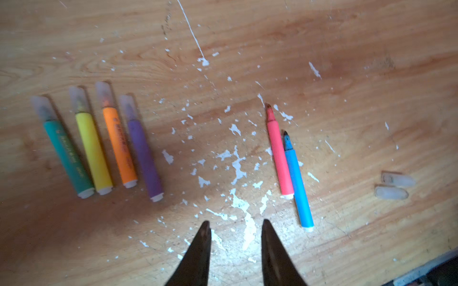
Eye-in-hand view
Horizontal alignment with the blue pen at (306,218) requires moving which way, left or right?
Right.
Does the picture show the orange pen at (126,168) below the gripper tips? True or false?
False.
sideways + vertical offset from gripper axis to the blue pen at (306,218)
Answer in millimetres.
Right by 94 mm, then down by 90 mm.
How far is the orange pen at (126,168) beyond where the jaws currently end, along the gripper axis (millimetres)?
Approximately 98 mm.
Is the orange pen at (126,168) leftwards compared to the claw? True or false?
True.
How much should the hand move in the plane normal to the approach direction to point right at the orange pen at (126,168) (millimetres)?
Left by 127 mm, then down by 31 mm.
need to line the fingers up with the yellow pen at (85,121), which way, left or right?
Left.
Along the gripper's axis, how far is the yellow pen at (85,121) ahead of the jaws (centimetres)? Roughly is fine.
Approximately 13 cm.
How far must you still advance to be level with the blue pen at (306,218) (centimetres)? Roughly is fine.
Approximately 8 cm.
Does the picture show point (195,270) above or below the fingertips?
Below.
